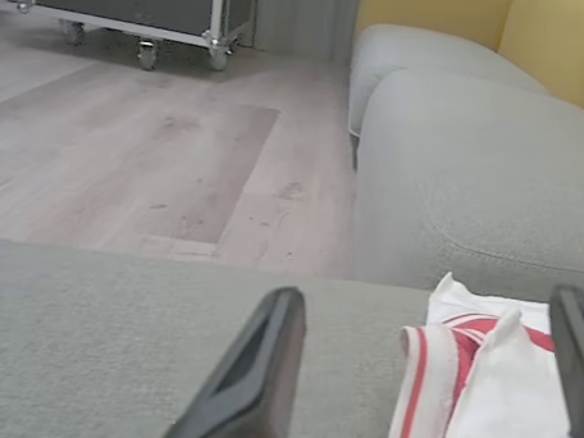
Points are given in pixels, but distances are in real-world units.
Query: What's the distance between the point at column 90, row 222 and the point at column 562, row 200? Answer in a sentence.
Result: The distance from the point at column 90, row 222 to the point at column 562, row 200 is 0.92m.
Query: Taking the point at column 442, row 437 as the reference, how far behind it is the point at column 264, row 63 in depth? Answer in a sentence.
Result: The extra depth of the point at column 264, row 63 over the point at column 442, row 437 is 2.92m.
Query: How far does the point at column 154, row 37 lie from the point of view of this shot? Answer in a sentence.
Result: The point at column 154, row 37 lies at roughly 2.57m from the camera.
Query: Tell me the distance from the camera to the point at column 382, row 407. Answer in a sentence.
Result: The estimated depth of the point at column 382, row 407 from the camera is 0.28m.
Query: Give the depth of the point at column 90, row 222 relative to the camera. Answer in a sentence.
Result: The estimated depth of the point at column 90, row 222 from the camera is 1.29m.
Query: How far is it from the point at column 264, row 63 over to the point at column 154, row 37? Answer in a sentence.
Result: The distance of the point at column 264, row 63 from the point at column 154, row 37 is about 0.71m.
